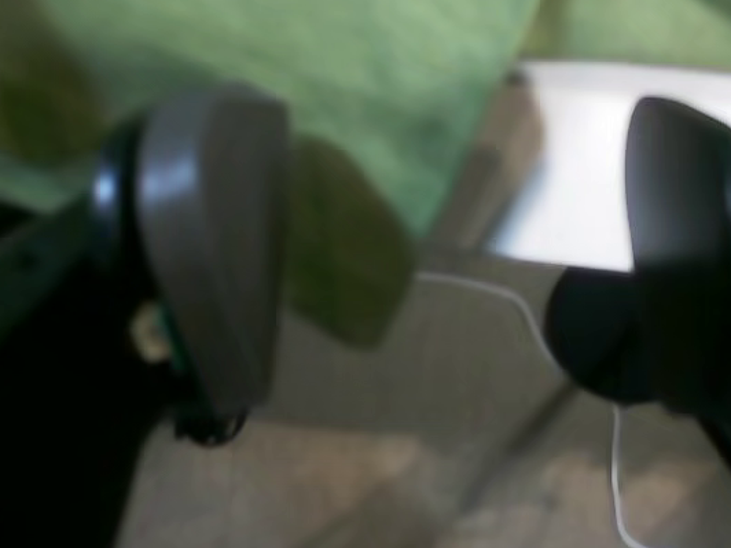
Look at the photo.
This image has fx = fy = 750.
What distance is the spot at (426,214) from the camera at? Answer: Roughly 121 millimeters.
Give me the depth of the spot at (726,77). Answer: Roughly 116 millimeters.
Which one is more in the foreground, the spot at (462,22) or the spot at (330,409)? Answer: The spot at (462,22).
